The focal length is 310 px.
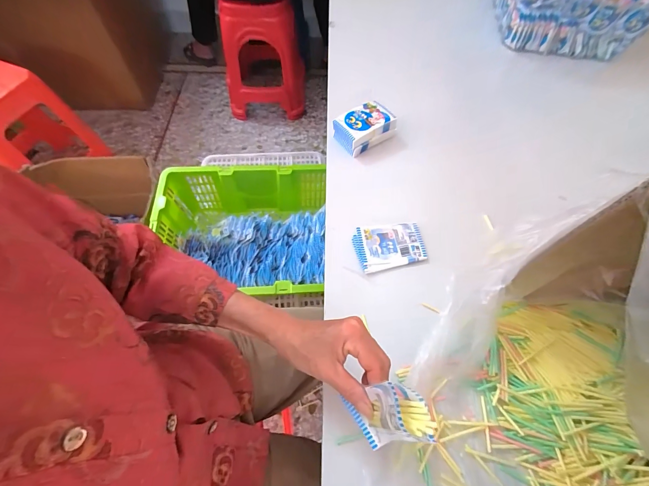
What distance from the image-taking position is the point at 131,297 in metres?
0.329

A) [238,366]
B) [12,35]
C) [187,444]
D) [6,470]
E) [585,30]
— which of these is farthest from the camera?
[12,35]

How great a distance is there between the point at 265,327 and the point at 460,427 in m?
0.276

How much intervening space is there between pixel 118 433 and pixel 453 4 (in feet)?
4.619

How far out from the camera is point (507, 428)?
0.383 m

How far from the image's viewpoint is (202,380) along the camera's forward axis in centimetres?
39.6

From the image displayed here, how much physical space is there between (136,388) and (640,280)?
1.331 feet

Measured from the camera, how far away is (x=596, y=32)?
0.717 m

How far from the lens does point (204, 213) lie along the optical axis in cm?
93.3

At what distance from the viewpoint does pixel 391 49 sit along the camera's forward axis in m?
1.286

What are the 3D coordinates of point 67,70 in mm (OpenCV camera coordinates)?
(-1073, -720, 1282)

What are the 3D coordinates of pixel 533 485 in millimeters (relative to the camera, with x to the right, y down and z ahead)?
(245, 285, 360)

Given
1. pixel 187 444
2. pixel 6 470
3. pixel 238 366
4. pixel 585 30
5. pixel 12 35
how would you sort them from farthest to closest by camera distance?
pixel 12 35 → pixel 585 30 → pixel 238 366 → pixel 187 444 → pixel 6 470

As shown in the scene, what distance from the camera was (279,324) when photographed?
0.326m

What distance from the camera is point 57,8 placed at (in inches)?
43.88

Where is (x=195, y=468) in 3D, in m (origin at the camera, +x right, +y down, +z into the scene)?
(-0.133, 0.232, 0.316)

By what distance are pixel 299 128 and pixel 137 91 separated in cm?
73.5

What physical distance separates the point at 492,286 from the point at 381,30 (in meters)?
1.350

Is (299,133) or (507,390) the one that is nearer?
(507,390)

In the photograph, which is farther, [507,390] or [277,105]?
[277,105]

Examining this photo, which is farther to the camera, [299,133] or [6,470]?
[299,133]

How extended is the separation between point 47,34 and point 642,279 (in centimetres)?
179.7

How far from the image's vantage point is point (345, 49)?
4.620ft
